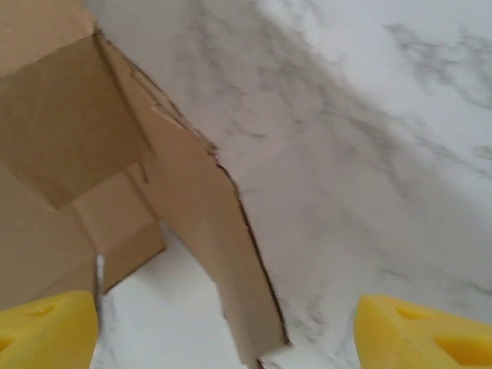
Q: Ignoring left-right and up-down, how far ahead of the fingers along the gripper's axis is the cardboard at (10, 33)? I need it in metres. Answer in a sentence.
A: The remaining forward travel before the fingers are even with the cardboard at (10, 33) is 0.059 meters.
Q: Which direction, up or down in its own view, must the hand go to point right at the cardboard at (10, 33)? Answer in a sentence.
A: For the jaws to point directly at the cardboard at (10, 33), the camera frame direction is up.
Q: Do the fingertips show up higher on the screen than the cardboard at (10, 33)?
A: No.
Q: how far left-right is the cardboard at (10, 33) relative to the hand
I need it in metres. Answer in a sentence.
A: The left/right displacement of the cardboard at (10, 33) relative to the tool tip is 0.069 meters left.
